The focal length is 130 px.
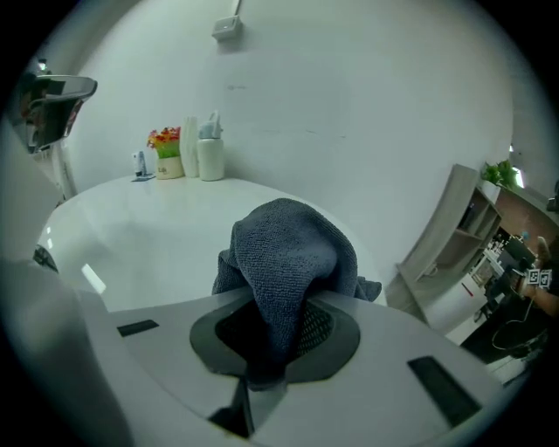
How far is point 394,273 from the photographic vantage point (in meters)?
0.664

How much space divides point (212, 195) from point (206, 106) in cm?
36.0

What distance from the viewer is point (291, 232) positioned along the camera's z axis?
91mm

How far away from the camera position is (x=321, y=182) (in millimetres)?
455

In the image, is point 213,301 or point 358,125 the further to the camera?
point 358,125

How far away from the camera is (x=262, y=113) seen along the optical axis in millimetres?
357

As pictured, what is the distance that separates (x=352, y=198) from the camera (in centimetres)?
47.0

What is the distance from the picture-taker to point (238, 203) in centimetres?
29.3

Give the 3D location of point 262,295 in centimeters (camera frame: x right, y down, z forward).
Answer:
(-1.2, 4.7, 7.6)

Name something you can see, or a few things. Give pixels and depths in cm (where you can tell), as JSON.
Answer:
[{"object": "cloth", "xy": [288, 241], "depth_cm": 8.8}, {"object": "tabletop", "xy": [158, 228]}]

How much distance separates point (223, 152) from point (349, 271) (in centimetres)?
45.2

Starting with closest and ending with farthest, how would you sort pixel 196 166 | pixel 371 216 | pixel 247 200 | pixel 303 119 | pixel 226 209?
pixel 226 209 → pixel 247 200 → pixel 303 119 → pixel 196 166 → pixel 371 216

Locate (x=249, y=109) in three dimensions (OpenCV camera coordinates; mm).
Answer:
(-106, -367, 352)

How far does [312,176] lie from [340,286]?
1.358 feet

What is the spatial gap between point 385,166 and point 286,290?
553mm

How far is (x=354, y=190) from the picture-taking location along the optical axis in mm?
454

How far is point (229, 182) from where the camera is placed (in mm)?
407

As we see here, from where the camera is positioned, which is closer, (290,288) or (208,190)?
(290,288)
